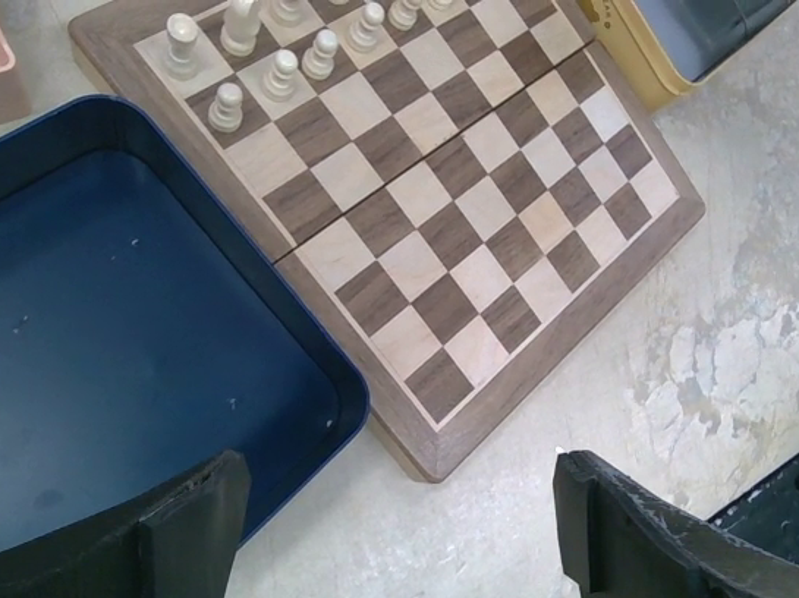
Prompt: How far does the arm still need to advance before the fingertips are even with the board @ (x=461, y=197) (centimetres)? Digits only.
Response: 23.2

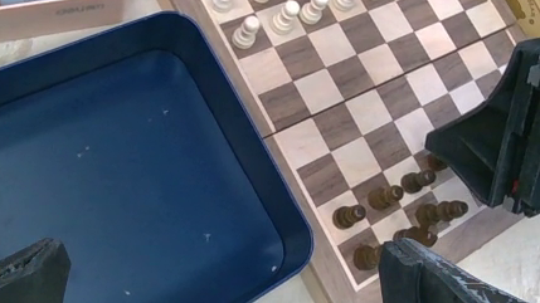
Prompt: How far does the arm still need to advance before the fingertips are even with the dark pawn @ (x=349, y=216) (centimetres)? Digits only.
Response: 13.3

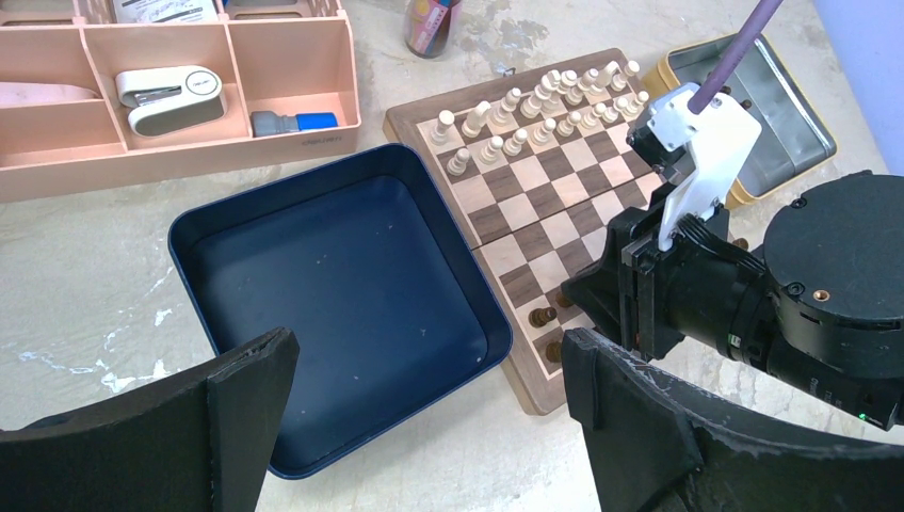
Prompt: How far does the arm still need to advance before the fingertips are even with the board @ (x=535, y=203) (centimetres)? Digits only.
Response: 23.2

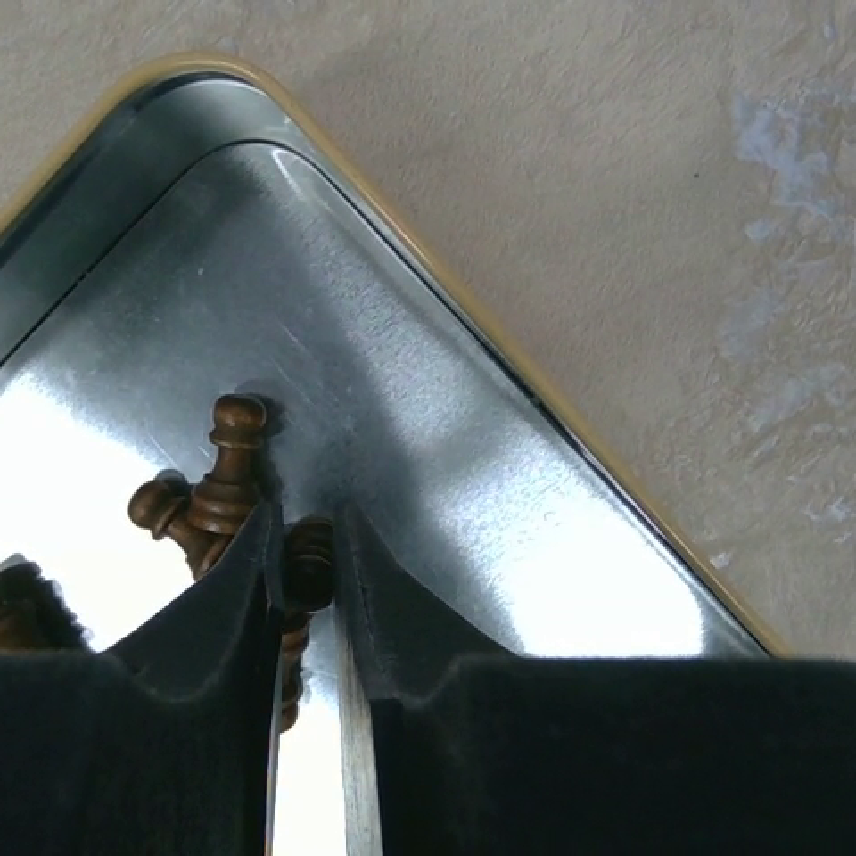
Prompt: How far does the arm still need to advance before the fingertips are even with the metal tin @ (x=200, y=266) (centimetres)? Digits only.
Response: 5.0

